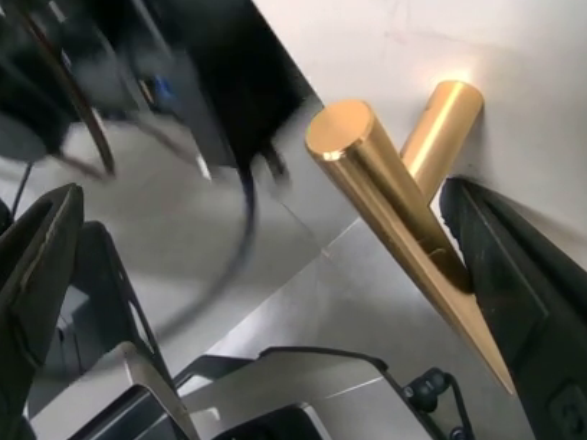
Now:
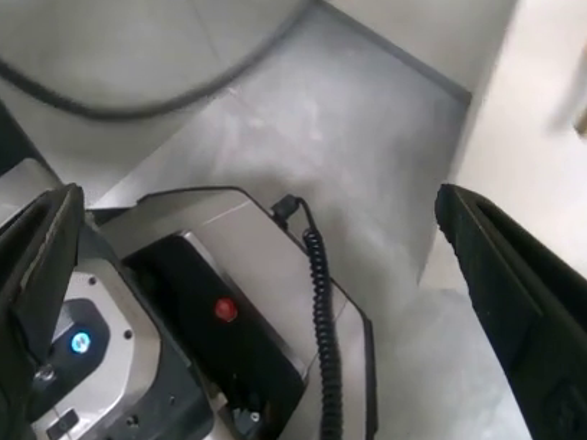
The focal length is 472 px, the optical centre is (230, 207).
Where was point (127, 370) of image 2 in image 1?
out of view
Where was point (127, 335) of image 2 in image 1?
out of view
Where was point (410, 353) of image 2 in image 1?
out of view
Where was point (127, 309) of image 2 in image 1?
out of view
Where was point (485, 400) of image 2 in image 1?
out of view
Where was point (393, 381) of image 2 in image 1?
out of view
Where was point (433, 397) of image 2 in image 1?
out of view
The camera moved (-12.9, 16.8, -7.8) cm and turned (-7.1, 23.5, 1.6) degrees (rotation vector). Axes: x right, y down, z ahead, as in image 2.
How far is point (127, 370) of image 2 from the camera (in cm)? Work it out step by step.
Same point in image 1: out of view, so can't triangulate
Estimated depth ≈ 47.1 cm
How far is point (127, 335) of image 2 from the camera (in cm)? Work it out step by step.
Same point in image 1: out of view, so can't triangulate
Estimated depth ≈ 49.0 cm
